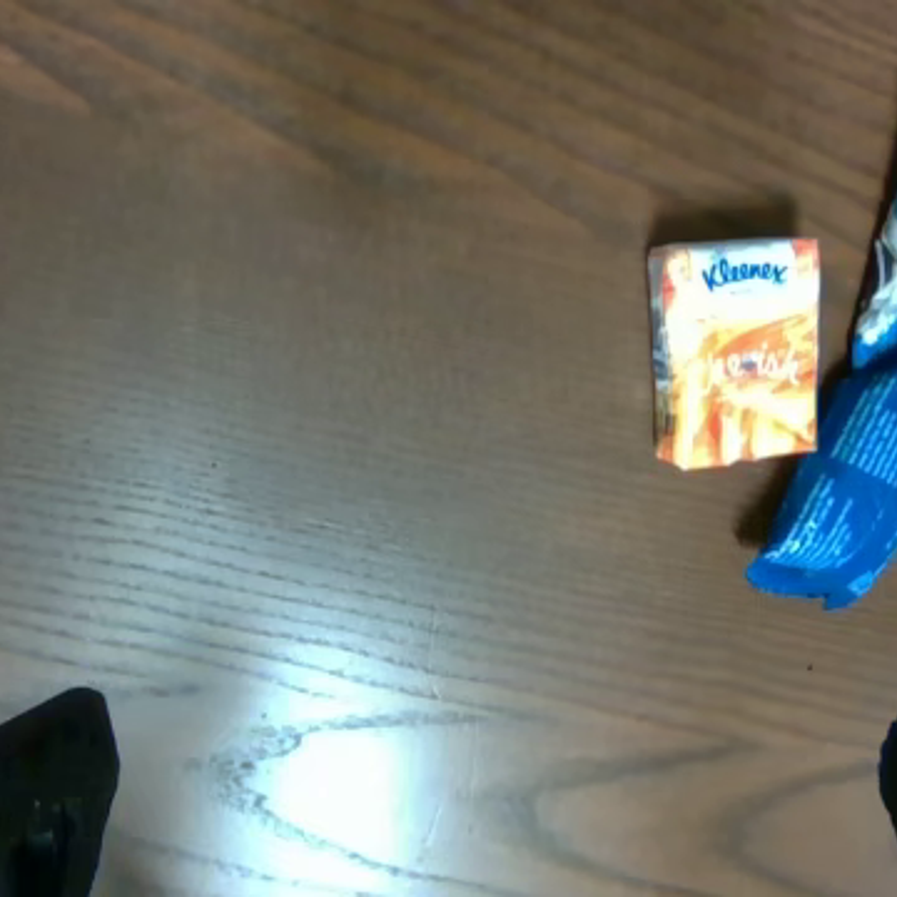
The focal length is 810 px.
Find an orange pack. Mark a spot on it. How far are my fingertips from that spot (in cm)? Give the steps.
Where the fingertips would meet: at (487, 736), depth ~ 9.5 cm
Orange pack: at (733, 290), depth ~ 25.9 cm
Forward = object depth - fingertip depth = 25.9 - 9.5 = 16.4 cm
Right of the fingertips ~ 7.7 cm
Down from the fingertips ~ -8.5 cm
Straight-line distance = sqrt(forward**2 + right**2 + down**2) = sqrt(16.4**2 + 7.7**2 + (-8.5)**2) = 20.0 cm
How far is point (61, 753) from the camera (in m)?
0.087
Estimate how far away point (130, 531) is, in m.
0.271
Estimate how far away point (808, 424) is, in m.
0.277
